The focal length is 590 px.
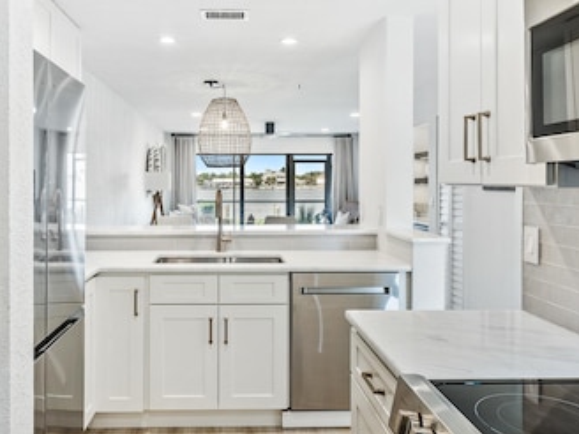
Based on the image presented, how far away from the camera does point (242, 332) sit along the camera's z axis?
328 cm

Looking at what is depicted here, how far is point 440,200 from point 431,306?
9.41 feet

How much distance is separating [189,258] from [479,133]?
2.43 meters

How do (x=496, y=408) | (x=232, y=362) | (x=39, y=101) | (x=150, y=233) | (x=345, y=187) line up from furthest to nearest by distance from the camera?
(x=345, y=187)
(x=150, y=233)
(x=232, y=362)
(x=39, y=101)
(x=496, y=408)

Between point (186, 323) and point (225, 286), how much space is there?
0.97 feet

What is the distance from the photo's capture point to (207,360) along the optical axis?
3.27 metres

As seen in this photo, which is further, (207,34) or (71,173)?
(207,34)

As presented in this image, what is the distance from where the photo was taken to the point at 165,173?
28.1 feet

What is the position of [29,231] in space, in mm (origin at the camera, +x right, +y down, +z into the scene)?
(-530, 30, 1157)

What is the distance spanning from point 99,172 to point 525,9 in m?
5.02

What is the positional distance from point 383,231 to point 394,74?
100cm

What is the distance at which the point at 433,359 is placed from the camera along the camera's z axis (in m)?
1.51

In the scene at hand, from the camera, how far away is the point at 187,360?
3256mm

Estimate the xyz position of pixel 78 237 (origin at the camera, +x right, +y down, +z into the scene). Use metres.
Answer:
(-0.81, 0.08, 2.20)

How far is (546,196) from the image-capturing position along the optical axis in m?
1.90

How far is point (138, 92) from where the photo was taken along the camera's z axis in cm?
639

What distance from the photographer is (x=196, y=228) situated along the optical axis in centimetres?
413

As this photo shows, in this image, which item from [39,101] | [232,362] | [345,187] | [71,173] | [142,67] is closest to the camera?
[39,101]

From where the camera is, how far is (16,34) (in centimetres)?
106

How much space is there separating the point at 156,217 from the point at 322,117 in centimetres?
362

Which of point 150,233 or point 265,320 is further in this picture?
point 150,233

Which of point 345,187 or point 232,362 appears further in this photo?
point 345,187

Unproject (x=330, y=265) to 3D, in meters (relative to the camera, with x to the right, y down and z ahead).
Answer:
(0.22, 0.26, 3.34)
